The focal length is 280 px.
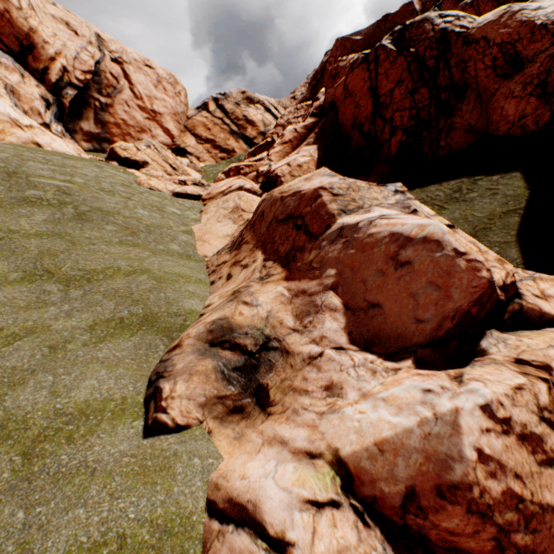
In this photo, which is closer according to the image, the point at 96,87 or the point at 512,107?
the point at 512,107

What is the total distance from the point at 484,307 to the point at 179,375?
794cm

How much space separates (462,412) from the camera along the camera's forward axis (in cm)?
501

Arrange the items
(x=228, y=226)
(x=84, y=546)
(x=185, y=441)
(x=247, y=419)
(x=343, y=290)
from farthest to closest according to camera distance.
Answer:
(x=228, y=226), (x=343, y=290), (x=247, y=419), (x=185, y=441), (x=84, y=546)

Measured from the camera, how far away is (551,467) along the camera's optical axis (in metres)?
4.96

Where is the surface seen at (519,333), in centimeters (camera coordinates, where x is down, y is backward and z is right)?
(184, -897, 786)

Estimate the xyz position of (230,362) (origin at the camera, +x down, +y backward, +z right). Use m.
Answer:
(2.49, -8.09, -1.35)

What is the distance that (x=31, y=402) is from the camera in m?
6.66

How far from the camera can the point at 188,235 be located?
17531 mm

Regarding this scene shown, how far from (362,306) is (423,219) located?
9.71 feet

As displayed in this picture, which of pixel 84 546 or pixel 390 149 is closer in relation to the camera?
pixel 84 546

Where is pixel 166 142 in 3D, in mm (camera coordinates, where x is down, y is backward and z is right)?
(-21138, -43500, -17332)

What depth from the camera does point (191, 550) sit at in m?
5.07

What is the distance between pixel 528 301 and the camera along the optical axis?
9.48 m

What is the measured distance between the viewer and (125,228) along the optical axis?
14.9 metres

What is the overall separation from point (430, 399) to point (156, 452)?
6.00m

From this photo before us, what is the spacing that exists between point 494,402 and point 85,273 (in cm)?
1310

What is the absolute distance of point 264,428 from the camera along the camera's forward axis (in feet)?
22.7

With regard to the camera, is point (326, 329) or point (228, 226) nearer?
point (326, 329)

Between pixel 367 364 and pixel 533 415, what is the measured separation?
3.10m

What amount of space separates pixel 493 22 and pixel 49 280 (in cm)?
3326

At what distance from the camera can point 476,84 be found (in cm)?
2192

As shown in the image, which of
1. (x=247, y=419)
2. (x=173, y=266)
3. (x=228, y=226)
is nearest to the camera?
(x=247, y=419)
